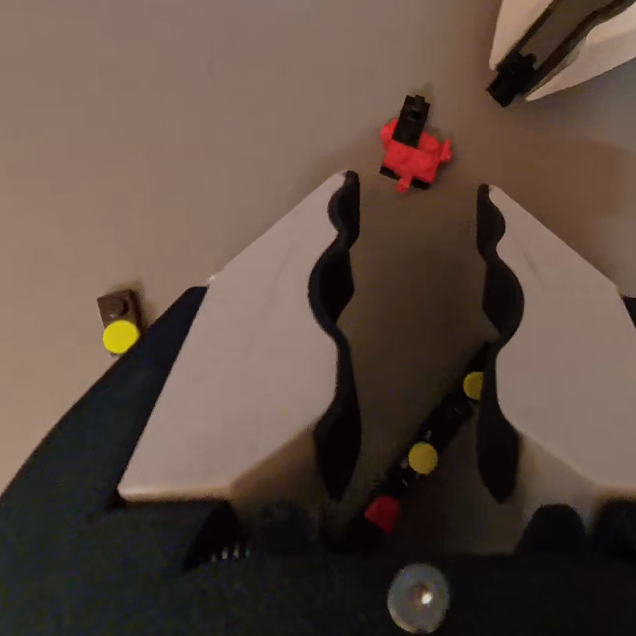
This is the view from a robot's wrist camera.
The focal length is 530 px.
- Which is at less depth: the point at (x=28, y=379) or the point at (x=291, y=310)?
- The point at (x=291, y=310) is closer to the camera.
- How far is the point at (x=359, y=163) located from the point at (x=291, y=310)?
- Roughly 8.3 cm.
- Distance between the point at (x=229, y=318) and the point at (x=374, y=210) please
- Around 7.9 cm, point to point.
